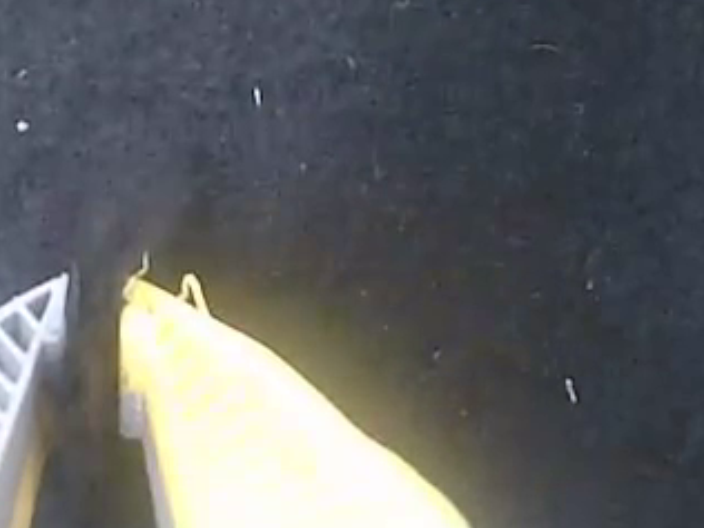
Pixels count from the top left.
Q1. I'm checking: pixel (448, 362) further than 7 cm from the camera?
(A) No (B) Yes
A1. (B)

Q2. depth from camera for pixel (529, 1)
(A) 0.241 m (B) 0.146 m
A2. (B)

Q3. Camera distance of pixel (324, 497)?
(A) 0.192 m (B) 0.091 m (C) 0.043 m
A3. (B)

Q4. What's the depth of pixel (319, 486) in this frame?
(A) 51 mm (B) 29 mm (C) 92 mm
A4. (C)

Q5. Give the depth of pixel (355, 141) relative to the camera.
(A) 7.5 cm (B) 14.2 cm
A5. (B)

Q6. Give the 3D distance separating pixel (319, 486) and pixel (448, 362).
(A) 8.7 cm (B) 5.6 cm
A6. (B)

